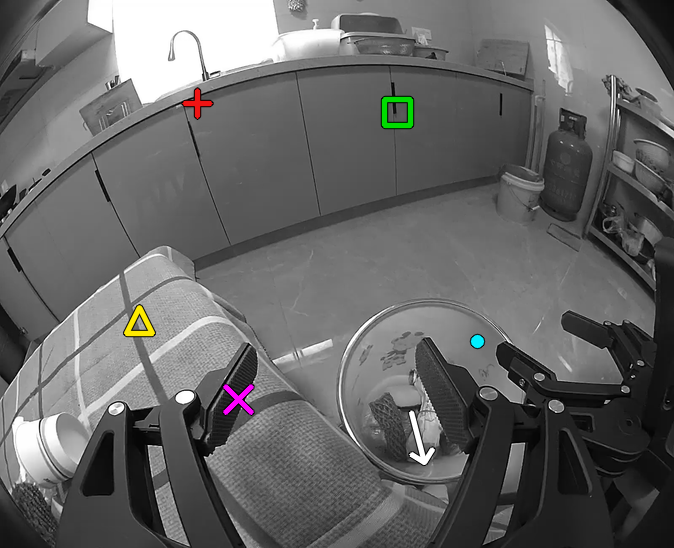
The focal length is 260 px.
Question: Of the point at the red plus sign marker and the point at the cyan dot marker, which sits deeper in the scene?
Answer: From the camera's viewpoint, the farther of the point at the red plus sign marker and the point at the cyan dot marker is the point at the red plus sign marker.

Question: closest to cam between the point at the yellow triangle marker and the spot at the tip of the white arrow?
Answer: In the depth comparison of the point at the yellow triangle marker and the spot at the tip of the white arrow, the closer one is the point at the yellow triangle marker.

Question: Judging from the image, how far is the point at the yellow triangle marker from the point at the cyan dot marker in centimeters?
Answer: Going straight from the point at the yellow triangle marker to the point at the cyan dot marker covers 41.4 centimetres.

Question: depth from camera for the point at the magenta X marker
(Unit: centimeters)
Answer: Along the camera's viewing axis, the point at the magenta X marker is 9.0 centimetres out.

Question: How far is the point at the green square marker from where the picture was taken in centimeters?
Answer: The point at the green square marker lies at roughly 95.9 centimetres from the camera.

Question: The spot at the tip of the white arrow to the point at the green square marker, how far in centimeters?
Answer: Straight-line distance, the spot at the tip of the white arrow to the point at the green square marker: 120.4 centimetres.

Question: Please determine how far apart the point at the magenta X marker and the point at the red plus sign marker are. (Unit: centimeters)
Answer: The segment joining the point at the magenta X marker and the point at the red plus sign marker has a length of 98.5 centimetres.

